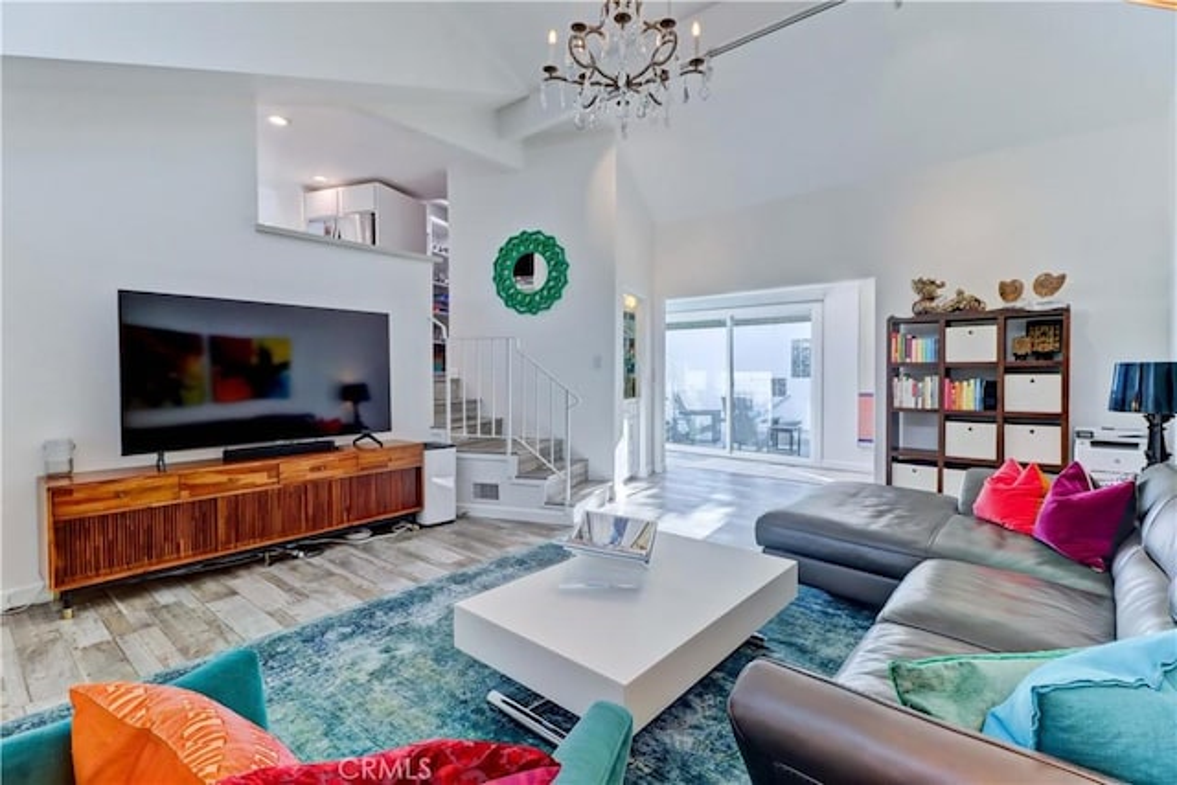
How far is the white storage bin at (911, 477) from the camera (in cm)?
453.5
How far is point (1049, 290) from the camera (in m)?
3.86
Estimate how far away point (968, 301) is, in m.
4.23
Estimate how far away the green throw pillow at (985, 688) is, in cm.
96.6
